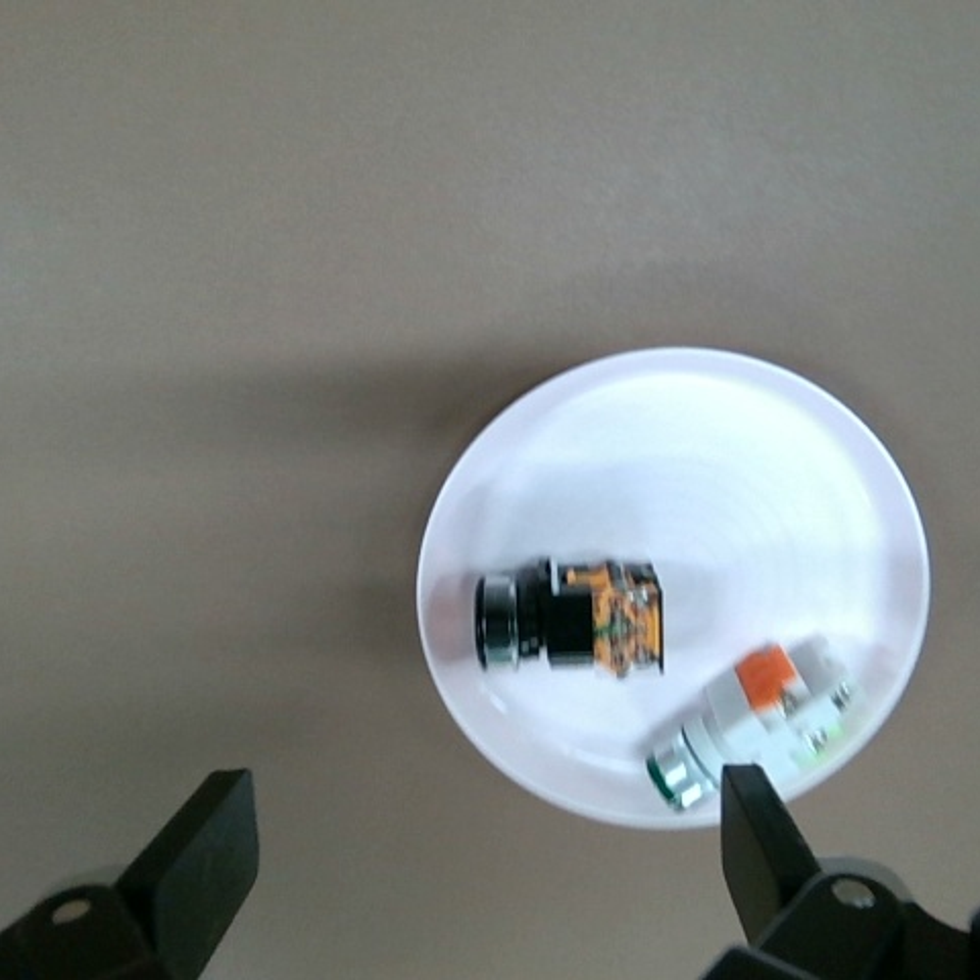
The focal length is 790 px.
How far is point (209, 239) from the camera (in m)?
0.279
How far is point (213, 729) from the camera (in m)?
0.327
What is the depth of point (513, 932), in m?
0.348
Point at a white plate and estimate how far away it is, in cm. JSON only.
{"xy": [705, 464], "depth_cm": 29.0}
